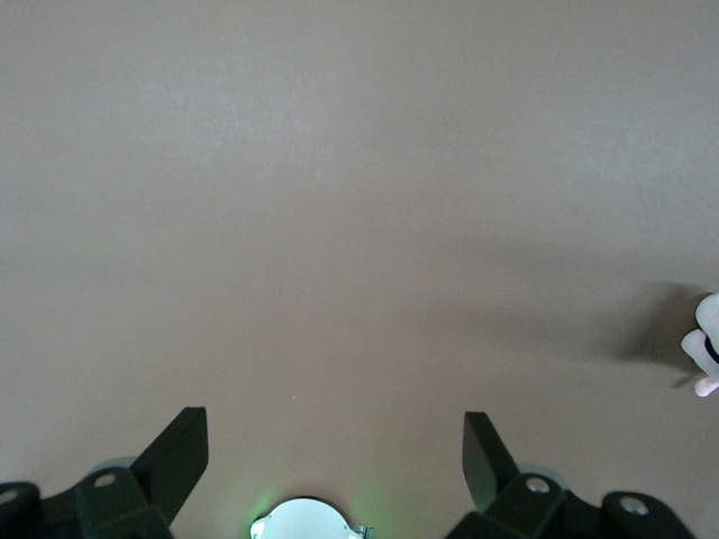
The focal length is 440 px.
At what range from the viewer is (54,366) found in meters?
0.682

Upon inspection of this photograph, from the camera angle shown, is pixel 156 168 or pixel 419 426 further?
pixel 419 426

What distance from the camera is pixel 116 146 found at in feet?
1.989

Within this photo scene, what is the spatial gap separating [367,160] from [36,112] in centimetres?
46.9

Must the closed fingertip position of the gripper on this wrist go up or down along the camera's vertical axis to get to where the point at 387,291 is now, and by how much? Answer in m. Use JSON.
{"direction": "up", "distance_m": 0.038}

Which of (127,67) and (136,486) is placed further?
(127,67)

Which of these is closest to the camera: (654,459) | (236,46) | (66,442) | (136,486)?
(136,486)

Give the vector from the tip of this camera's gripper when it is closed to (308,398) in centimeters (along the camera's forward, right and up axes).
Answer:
(50.0, -7.2, -12.7)

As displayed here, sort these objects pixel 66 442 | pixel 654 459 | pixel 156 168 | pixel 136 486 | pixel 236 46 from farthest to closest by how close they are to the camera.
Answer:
pixel 66 442
pixel 654 459
pixel 156 168
pixel 236 46
pixel 136 486

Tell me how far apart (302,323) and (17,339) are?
0.456 meters

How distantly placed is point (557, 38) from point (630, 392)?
1.636 ft

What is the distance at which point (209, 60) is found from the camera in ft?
1.886

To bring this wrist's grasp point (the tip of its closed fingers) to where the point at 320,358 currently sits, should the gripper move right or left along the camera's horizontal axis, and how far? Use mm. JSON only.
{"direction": "left", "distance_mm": 52}

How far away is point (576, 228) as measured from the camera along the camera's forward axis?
58.8cm

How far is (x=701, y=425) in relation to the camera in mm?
633

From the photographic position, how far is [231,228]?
0.619 m

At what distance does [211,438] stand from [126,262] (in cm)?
30.4

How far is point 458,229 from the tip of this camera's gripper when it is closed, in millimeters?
474

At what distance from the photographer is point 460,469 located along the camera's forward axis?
672 mm

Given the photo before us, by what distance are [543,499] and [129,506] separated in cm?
9.2

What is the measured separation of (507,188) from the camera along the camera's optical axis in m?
0.583

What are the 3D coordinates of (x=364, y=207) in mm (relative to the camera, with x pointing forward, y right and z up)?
(601, 3, 92)

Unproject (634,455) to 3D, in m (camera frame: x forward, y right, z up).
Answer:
(0.649, 0.409, -0.273)

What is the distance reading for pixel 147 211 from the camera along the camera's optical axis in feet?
2.040

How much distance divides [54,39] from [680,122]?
832 millimetres

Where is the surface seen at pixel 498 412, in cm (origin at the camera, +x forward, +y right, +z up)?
(64.9, 20.3, -20.7)

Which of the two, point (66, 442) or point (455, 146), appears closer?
point (455, 146)
